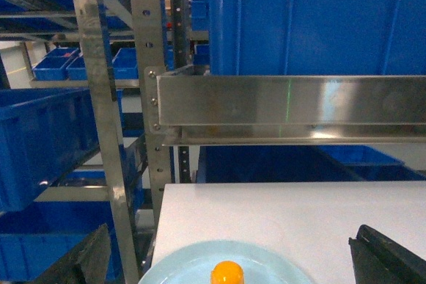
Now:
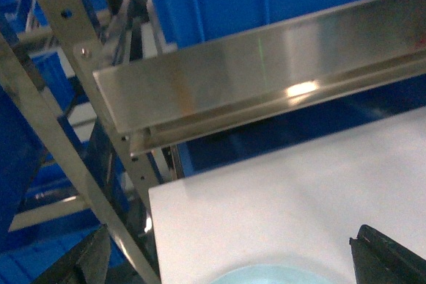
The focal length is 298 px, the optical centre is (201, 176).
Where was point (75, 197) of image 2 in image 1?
[102, 187]
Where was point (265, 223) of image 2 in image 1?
[252, 225]
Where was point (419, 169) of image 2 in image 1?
[392, 220]
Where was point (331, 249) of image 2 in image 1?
[301, 252]
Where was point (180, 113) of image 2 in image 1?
[208, 122]
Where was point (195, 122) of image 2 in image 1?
[217, 136]
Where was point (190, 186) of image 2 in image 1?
[199, 188]
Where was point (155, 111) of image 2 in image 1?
[190, 115]
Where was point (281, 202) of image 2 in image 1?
[270, 215]
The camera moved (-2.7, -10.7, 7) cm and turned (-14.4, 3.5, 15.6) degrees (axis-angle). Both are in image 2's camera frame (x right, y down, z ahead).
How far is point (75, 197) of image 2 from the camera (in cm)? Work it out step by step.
In image 1: (102, 187)
Lens distortion: small
With the camera's turn undone = (102, 187) rotated by (14.4, -3.5, -15.6) degrees = (77, 142)
Parallax in y = 142 - 197 = -55 px
Pixels from centre = 142 - 176 = -34 px
Depth = (focal length * move down - pixels from centre * move ahead) / parallax = (298 * (-10.7) - (-34) * 7) / (-55) = (-3188.6 - (-238)) / (-55) = -2950.6 / (-55) = 53.6 cm
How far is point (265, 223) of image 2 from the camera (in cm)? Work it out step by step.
In image 1: (252, 225)
Lens distortion: small
With the camera's turn undone = (252, 225) rotated by (14.4, -3.5, -15.6) degrees = (234, 138)
Parallax in y = 138 - 223 = -85 px
Pixels from centre = 138 - 176 = -38 px
Depth = (focal length * move down - pixels from centre * move ahead) / parallax = (298 * (-10.7) - (-38) * 7) / (-85) = (-3188.6 - (-266)) / (-85) = -2922.6 / (-85) = 34.4 cm
